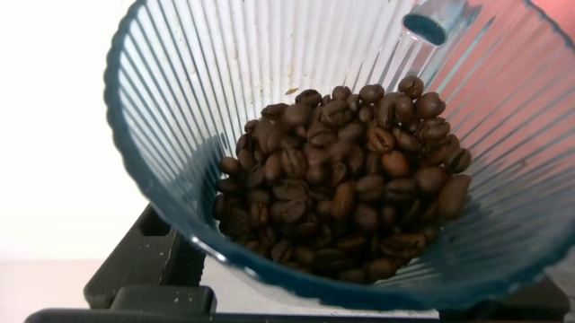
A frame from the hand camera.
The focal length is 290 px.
Depth estimate for the spot at (x=105, y=284), please. Answer in m. Roughly is fine. Number only. 0.07
